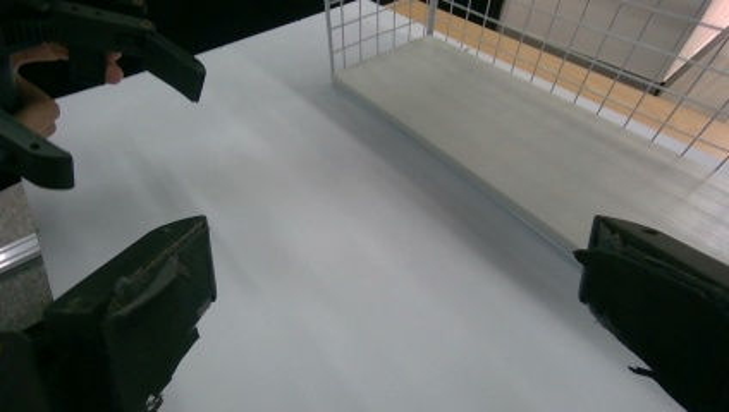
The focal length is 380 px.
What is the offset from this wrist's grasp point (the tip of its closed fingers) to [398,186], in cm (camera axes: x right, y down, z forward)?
(2.1, -2.3, 21.1)

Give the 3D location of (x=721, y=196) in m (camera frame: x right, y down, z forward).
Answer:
(0.274, -0.007, 0.285)

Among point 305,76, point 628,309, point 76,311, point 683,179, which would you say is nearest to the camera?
point 76,311

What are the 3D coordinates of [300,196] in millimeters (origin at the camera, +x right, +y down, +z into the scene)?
(-54, -8, 318)

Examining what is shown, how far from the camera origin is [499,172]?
1.019ft

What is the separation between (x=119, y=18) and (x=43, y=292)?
1183 mm

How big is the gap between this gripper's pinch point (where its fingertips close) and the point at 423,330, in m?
0.150

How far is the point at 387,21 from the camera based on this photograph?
532mm

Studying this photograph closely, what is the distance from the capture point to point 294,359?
230 mm

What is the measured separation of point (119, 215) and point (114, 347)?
30.1cm

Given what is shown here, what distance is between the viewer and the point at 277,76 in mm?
447

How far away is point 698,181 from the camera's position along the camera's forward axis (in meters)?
0.296

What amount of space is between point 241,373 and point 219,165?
0.193m

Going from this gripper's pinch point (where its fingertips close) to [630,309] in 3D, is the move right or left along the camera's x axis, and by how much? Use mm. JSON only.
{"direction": "right", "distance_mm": 44}

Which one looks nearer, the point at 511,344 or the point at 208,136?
the point at 511,344

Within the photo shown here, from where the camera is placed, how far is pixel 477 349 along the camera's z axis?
23.1cm

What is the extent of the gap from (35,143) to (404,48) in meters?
0.393

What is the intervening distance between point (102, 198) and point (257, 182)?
0.132 m

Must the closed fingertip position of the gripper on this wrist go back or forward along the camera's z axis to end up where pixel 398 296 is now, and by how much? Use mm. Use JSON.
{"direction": "forward", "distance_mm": 144}

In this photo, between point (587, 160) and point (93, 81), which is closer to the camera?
point (93, 81)

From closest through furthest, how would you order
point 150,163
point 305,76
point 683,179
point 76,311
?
point 76,311, point 683,179, point 150,163, point 305,76

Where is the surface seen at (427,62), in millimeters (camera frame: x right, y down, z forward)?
(73, -165, 430)

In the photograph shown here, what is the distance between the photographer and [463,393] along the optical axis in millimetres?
214

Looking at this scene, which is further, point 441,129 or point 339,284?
point 441,129

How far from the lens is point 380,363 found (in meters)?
0.227

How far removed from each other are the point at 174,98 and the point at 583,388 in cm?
45.5

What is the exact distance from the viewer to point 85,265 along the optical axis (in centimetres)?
27.6
